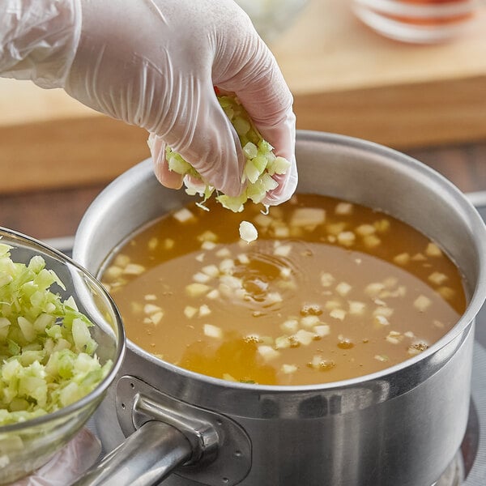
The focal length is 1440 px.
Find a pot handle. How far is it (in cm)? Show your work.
Position in the image: (141, 458)
Opposite edges: (72, 485), (186, 438)
Size in pixels = √((186 − 72)² + (485 − 438)²) = 123 px
Actual size ≈ 5.5 cm
Depth = focal length × actual size / size in pixels = 1440 × 5.5 / 123 = 64.4 cm
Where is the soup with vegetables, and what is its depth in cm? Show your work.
Position in the image: (283, 292)
Opposite edges: (104, 282), (464, 298)
Size in pixels = √((464 − 104)² + (298 − 282)²) = 360 px
Actual size ≈ 19.4 cm
Depth = focal length × actual size / size in pixels = 1440 × 19.4 / 360 = 77.6 cm
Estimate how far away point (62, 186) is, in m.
1.033
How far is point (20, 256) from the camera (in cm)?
65.3
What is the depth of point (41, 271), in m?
0.635
